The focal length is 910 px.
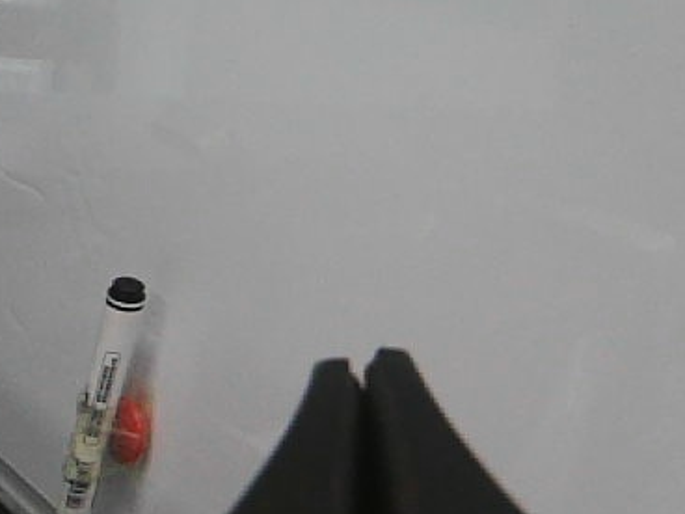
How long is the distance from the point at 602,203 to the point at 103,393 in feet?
0.787

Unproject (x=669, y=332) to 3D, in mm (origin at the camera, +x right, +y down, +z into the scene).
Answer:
(85, 19, 239)

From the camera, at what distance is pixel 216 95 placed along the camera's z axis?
35.4 centimetres

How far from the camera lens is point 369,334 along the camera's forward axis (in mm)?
312

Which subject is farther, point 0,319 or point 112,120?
point 0,319

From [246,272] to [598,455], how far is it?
15.1 centimetres

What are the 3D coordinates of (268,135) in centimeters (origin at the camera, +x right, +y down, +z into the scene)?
(-2.7, -4.5, 33.5)

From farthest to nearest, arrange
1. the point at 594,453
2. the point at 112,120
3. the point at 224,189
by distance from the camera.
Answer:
the point at 112,120, the point at 224,189, the point at 594,453

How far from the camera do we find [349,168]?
310 millimetres

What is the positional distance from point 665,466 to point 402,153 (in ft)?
0.392

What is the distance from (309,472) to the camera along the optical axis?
0.284ft

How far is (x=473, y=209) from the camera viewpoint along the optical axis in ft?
0.906

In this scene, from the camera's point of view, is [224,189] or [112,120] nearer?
[224,189]

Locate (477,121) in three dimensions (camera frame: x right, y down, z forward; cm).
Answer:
(4.1, -4.1, 27.1)

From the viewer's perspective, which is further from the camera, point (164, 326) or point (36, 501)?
point (36, 501)

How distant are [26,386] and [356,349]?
0.761 ft

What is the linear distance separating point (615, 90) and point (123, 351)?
23.6cm

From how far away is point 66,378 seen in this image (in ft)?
1.477

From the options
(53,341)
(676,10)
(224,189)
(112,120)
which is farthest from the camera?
(53,341)

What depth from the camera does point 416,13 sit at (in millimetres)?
282

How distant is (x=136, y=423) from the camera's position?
1.318 feet

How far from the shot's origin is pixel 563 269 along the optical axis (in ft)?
0.845
